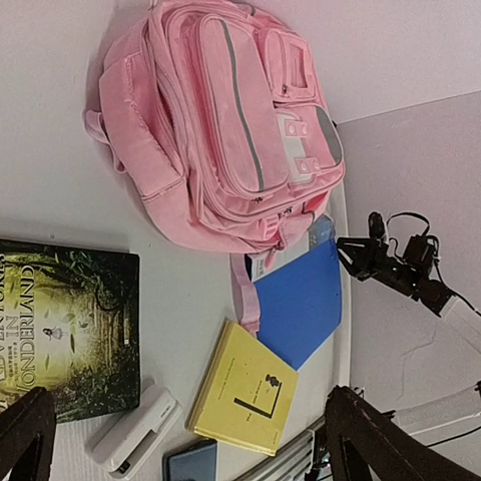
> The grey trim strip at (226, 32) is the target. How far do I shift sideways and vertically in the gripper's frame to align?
3.6 cm right, 14.9 cm up
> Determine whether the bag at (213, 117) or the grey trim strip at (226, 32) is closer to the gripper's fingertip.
bag
